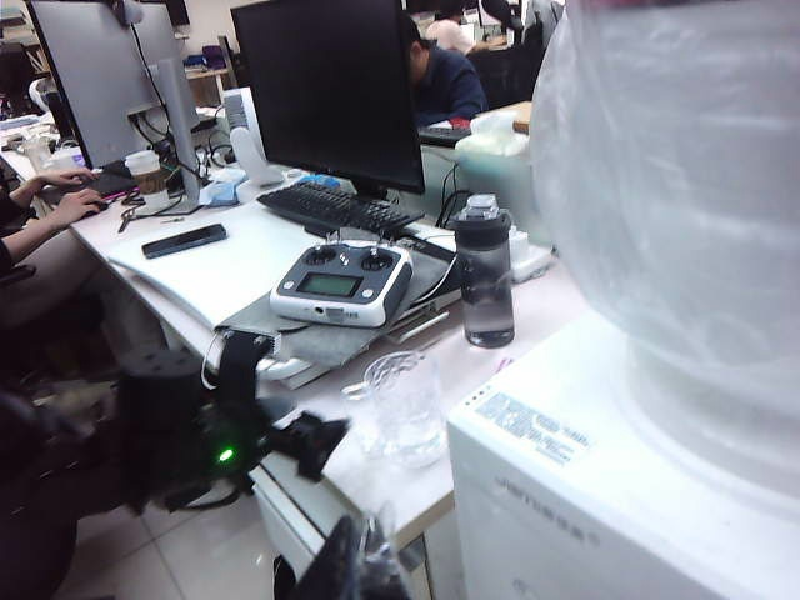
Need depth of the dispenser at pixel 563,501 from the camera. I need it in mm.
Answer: 287 millimeters
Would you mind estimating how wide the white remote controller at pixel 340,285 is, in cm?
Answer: 16.8 centimeters
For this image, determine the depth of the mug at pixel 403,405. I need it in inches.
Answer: 26.7 inches
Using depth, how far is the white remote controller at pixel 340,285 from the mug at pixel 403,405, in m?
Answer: 0.185 meters
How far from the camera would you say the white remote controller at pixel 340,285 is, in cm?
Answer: 75.6 centimeters
